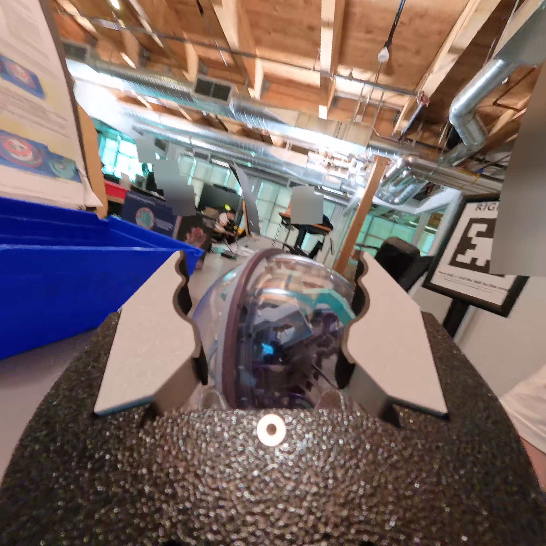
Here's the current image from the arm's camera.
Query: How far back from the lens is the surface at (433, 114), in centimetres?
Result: 349.0 centimetres
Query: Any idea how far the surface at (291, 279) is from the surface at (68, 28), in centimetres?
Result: 713.9 centimetres
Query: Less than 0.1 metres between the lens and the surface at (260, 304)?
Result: no
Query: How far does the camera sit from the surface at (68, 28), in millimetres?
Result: 4218 millimetres
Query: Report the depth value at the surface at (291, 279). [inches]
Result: 6.4 inches
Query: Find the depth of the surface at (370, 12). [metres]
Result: 2.432 metres
